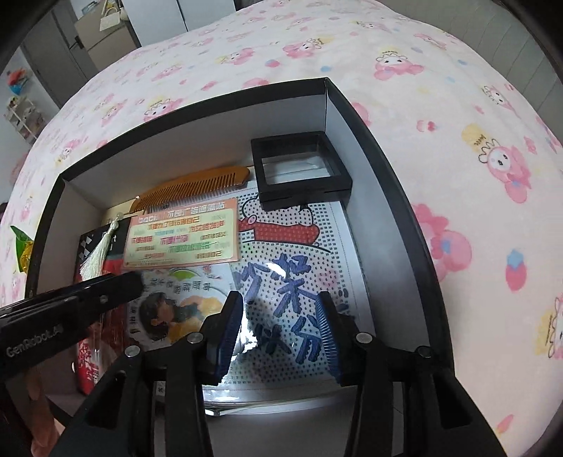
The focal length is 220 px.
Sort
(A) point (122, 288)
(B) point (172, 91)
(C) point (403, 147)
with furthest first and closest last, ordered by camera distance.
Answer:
(B) point (172, 91), (C) point (403, 147), (A) point (122, 288)

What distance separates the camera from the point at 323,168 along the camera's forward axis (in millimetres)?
180

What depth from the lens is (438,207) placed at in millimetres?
144

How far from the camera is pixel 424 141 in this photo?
0.547 feet

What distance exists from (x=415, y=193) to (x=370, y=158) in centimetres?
8.5

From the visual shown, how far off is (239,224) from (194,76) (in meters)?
0.391

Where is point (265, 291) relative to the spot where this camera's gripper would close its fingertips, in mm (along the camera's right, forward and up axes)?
(-10, 10, 3)

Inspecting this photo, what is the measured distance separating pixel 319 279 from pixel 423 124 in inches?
7.97

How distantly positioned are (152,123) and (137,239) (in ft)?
0.330

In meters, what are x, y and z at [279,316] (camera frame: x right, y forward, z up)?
(0.001, 0.132, -0.049)

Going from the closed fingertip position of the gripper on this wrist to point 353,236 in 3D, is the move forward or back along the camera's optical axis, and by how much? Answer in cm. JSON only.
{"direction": "forward", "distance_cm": 2.5}

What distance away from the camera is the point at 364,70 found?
8.96 inches

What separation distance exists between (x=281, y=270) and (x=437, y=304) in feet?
0.322

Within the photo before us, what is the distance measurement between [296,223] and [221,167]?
0.321 ft

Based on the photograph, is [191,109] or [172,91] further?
[172,91]

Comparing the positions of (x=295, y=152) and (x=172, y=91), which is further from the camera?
(x=172, y=91)

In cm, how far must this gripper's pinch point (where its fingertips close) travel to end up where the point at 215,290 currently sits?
4.7

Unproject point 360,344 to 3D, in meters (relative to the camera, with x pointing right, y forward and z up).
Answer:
(0.031, 0.072, -0.040)

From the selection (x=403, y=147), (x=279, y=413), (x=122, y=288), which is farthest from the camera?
(x=403, y=147)

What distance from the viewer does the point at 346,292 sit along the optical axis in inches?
5.28

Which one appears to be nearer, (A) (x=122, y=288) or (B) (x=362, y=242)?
(A) (x=122, y=288)

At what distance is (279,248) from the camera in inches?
5.87

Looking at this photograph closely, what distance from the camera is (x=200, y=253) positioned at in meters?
0.153

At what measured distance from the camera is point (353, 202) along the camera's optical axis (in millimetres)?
151

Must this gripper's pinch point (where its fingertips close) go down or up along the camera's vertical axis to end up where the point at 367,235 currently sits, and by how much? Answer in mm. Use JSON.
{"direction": "up", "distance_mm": 40}

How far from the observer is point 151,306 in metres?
0.139

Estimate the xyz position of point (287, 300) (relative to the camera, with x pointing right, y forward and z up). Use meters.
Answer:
(0.006, 0.135, -0.038)
